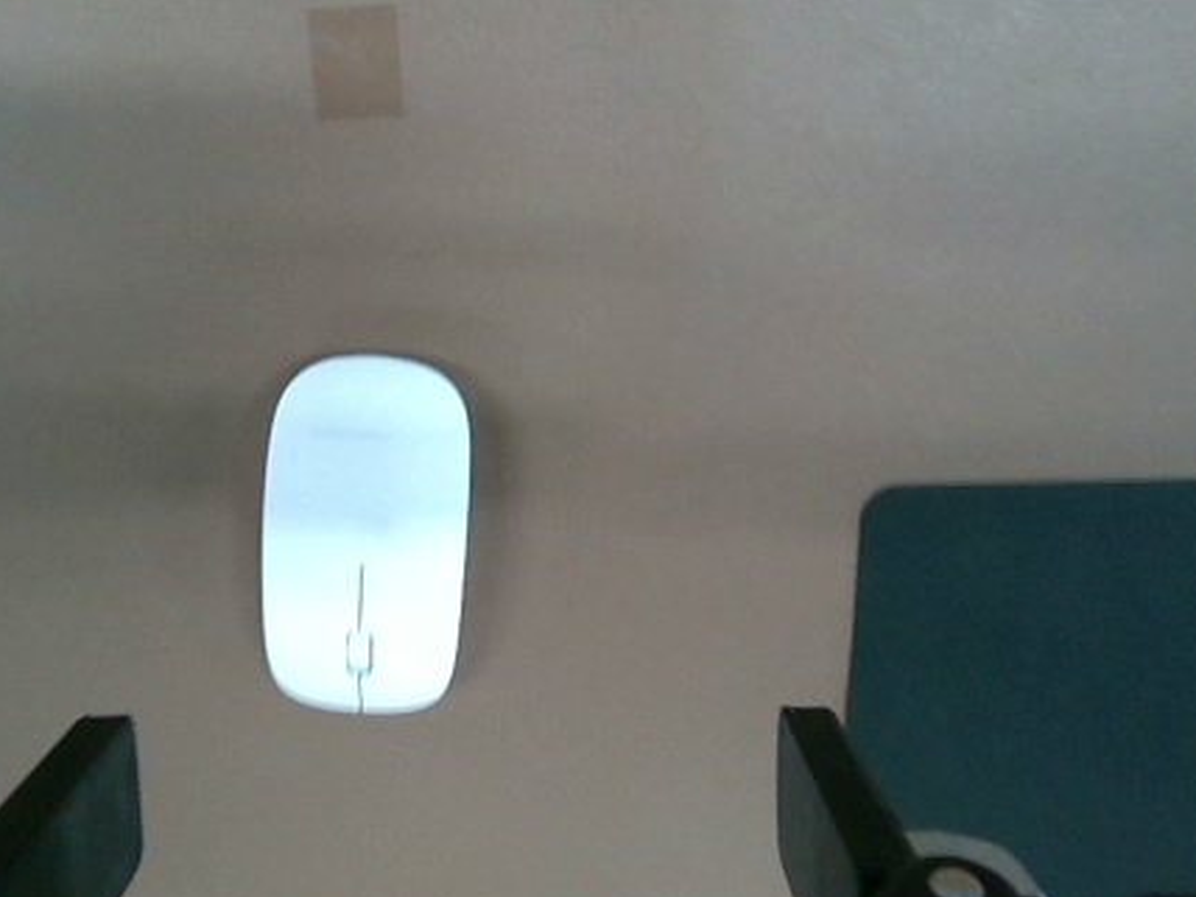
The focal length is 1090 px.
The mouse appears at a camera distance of 31.6 cm.
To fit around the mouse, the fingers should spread 6.0 cm.
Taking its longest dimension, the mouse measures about 11.4 cm.
